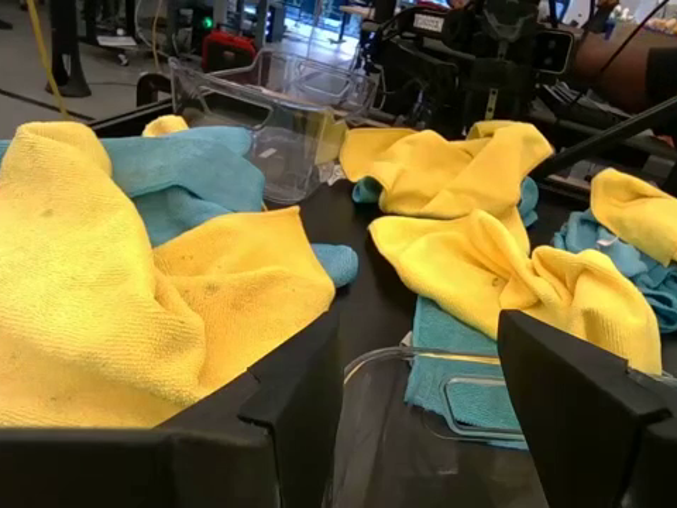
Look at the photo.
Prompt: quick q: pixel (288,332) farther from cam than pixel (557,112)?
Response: No.

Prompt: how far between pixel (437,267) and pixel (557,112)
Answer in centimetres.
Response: The Euclidean distance from pixel (437,267) to pixel (557,112) measures 87.4 centimetres.

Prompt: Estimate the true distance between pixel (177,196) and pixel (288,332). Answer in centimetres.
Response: The direct distance between pixel (177,196) and pixel (288,332) works out to 14.0 centimetres.

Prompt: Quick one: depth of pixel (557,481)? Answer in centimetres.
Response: Looking through the camera, pixel (557,481) is about 7.5 centimetres away.

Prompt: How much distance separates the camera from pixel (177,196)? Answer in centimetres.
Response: In this image, the depth of pixel (177,196) is roughly 34.9 centimetres.

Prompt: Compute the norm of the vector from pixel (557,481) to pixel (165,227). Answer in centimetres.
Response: The distance separating pixel (557,481) and pixel (165,227) is roughly 31.9 centimetres.

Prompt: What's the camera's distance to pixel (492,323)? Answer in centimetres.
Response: The distance between the camera and pixel (492,323) comes out to 35.1 centimetres.

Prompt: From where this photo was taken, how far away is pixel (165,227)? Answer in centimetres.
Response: The camera sees pixel (165,227) at a depth of 34.3 centimetres.

